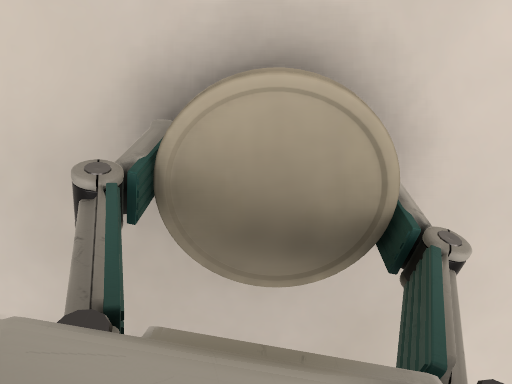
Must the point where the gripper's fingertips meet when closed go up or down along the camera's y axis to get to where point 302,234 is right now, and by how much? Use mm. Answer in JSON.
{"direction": "down", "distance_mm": 27}

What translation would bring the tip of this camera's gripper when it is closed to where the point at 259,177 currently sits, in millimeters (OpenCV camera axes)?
(-7, 3, -34)

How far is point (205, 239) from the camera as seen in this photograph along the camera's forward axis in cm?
15.5

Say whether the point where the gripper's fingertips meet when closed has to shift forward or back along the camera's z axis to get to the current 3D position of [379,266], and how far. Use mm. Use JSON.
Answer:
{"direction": "forward", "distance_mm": 60}

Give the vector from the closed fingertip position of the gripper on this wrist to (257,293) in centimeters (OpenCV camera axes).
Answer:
(-0.7, 8.3, 7.8)

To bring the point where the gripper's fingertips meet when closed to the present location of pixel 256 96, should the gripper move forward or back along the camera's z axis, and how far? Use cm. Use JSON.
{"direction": "back", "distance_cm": 5.0}

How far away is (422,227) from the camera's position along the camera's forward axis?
0.447ft

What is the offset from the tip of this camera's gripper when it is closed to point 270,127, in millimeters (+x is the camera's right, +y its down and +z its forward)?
(-3, -15, -45)

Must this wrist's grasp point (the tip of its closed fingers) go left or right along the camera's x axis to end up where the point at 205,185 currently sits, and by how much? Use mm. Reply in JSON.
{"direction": "left", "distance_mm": 29}

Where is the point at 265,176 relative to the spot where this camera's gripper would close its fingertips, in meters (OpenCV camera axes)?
(-0.004, 0.002, -0.034)

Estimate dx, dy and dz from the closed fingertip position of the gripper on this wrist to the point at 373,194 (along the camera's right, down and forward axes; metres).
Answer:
(0.040, 0.010, -0.033)

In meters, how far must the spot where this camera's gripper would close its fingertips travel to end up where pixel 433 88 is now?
0.093

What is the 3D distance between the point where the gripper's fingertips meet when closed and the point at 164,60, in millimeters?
79

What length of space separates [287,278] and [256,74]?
94 mm

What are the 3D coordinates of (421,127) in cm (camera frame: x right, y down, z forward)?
(8.9, -3.5, 18.4)

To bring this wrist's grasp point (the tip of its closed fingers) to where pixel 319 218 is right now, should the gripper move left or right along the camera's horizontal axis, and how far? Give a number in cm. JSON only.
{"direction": "right", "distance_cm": 1.9}

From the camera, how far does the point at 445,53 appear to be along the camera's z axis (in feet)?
0.543

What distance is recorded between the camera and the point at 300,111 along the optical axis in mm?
124

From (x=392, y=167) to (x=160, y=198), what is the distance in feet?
0.307
